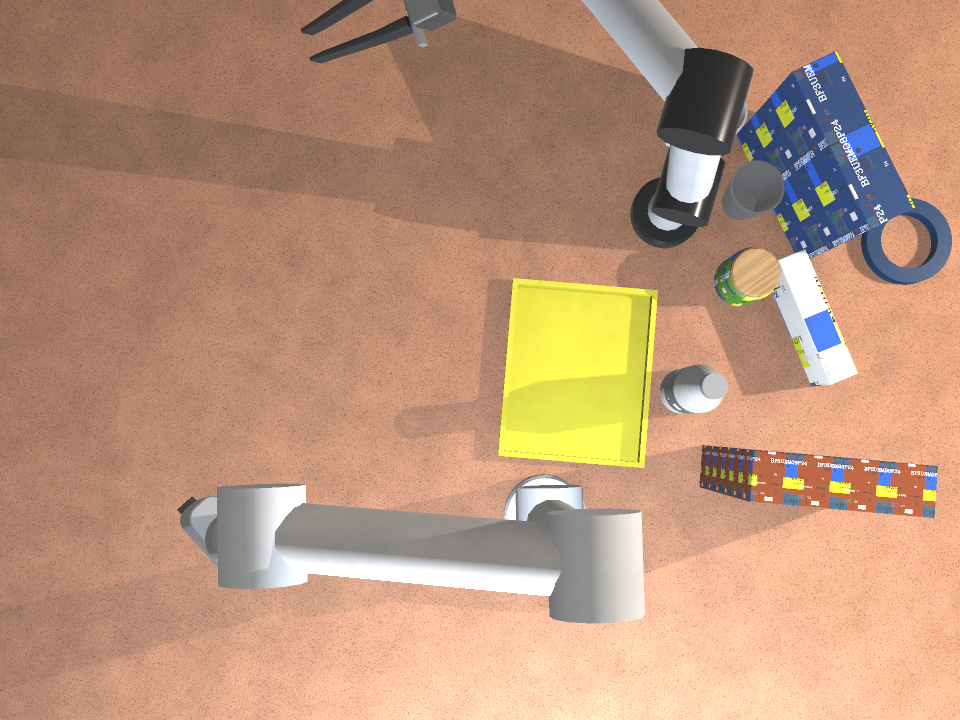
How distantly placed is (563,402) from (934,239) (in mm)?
546

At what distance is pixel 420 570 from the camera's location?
1044 millimetres

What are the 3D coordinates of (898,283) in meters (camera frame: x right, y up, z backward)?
(0.564, 0.103, -1.613)

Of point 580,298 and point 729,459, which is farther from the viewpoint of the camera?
point 580,298

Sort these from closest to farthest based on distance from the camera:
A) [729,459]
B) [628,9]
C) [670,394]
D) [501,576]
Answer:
[501,576] → [628,9] → [729,459] → [670,394]

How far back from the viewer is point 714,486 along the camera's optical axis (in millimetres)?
1502

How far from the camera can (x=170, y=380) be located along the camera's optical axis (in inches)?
63.57

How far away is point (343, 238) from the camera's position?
1625 mm

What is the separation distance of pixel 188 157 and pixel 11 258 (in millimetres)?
276

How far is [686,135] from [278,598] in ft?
2.83

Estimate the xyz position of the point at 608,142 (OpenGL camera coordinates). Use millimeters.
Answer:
(175, 296, -1631)

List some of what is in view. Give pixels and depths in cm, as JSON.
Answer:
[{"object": "box", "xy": [825, 158], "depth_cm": 135.9}]

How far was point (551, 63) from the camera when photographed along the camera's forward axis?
1637mm

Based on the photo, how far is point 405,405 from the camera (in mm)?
1612

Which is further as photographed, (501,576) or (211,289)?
(211,289)

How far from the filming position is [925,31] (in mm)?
1638

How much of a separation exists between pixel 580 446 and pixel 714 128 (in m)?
0.63

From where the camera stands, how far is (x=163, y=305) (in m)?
1.62
